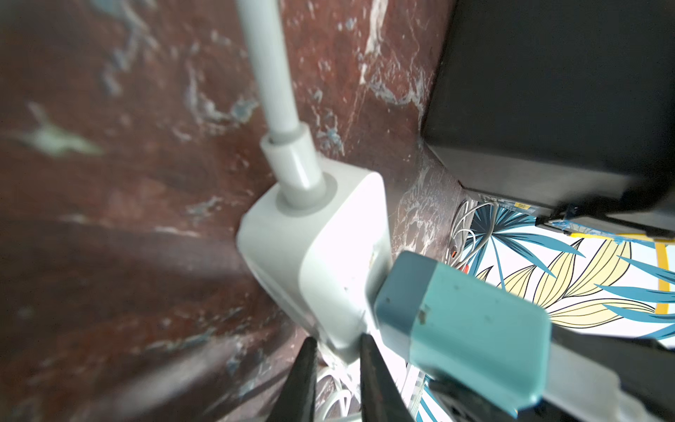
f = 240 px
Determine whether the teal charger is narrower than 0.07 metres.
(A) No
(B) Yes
(B) Yes
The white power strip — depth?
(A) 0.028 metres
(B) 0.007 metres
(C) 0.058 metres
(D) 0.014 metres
(C) 0.058 metres
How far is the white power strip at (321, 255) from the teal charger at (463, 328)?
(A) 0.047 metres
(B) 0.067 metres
(A) 0.047 metres
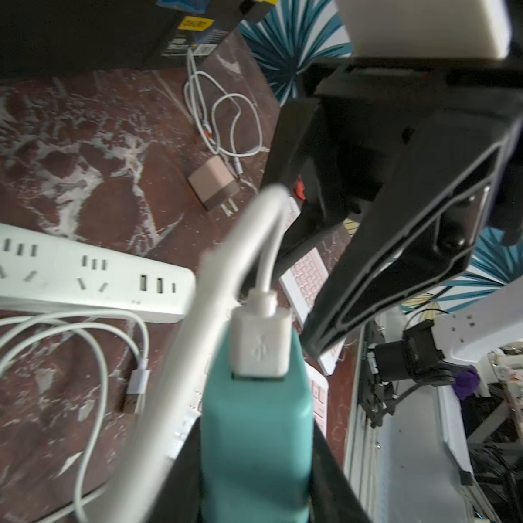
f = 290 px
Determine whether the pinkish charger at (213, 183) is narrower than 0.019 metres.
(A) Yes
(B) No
(B) No
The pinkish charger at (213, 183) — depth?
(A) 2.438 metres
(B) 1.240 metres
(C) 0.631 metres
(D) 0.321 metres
(D) 0.321 metres
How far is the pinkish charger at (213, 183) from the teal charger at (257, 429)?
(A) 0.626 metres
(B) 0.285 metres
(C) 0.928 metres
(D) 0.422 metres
(B) 0.285 metres
